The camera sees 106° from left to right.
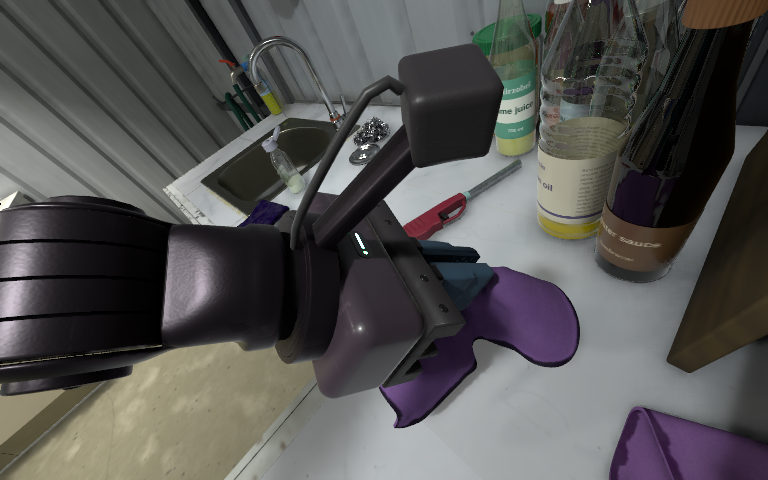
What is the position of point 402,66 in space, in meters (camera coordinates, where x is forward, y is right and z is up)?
(0.080, 0.005, 0.048)

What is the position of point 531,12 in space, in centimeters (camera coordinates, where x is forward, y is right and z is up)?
(50.4, 25.4, 39.2)

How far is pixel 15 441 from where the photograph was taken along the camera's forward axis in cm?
148.0

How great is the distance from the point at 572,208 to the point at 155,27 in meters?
2.388

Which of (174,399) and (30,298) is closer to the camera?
(30,298)

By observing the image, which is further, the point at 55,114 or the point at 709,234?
the point at 55,114

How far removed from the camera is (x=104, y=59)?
5.300ft

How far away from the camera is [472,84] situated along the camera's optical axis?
0.071 metres

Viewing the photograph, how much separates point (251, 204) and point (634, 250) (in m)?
0.774

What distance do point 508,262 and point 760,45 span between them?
0.415m

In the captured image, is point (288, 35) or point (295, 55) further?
point (295, 55)

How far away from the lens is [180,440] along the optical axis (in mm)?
1261

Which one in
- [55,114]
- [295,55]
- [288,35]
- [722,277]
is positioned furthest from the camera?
[55,114]

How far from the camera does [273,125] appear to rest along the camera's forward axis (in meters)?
1.169

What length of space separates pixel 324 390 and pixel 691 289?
0.385 m

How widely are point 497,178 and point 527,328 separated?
335mm

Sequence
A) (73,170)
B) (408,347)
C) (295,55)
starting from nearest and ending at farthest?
(408,347), (295,55), (73,170)

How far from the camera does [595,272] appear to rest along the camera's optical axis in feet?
1.135

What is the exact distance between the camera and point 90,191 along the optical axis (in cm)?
174.1

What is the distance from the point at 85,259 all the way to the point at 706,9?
318 mm

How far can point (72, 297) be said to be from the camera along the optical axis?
8.0 cm

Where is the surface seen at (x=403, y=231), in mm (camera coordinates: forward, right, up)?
(167, 11, 5)

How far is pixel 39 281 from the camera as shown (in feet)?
0.255
